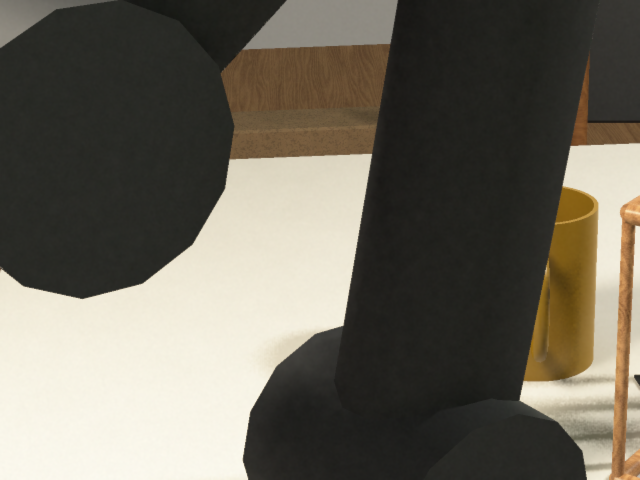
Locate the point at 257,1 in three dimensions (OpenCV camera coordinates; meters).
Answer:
(-0.019, -0.071, 0.434)

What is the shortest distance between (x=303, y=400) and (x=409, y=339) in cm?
5.6

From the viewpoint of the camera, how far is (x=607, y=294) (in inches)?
44.28

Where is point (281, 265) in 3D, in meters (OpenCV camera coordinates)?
(-0.032, 0.021, 1.203)

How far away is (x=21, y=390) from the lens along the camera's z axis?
3.303ft

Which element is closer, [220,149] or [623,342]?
[220,149]

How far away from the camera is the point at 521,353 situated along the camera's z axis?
49.9 cm

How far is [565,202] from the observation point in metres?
1.02

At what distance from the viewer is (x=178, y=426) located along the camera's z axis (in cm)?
95.0

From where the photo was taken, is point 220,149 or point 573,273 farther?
point 573,273

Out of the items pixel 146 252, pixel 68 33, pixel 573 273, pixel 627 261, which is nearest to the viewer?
pixel 68 33

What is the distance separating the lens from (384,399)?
1.617 feet

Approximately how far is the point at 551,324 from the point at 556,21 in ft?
1.76

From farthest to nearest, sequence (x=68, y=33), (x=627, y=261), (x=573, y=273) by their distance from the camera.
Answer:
(x=573, y=273), (x=627, y=261), (x=68, y=33)

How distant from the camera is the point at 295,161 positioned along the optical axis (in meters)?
1.46

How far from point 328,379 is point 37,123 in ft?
0.55

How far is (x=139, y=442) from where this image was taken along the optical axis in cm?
93.2

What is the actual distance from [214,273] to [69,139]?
0.79 m

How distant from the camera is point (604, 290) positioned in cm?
113.2

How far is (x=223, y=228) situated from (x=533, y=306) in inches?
31.81

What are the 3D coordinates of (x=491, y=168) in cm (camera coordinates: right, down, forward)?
(5.5, -2.3, 46.9)

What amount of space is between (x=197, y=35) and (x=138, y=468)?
520 mm

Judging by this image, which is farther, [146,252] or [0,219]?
[146,252]
